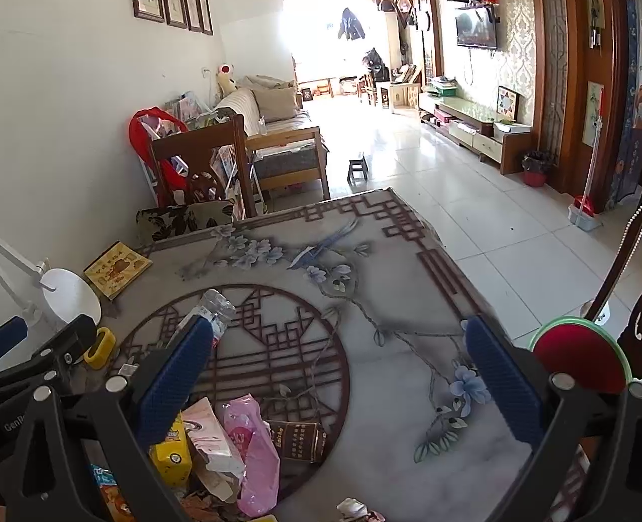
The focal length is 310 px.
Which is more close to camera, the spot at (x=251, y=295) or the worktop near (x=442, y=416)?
the worktop near (x=442, y=416)
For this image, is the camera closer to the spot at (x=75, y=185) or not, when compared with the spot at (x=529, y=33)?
yep
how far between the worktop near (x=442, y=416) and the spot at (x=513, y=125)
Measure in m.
2.67 m
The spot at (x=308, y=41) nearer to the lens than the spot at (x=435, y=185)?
nope
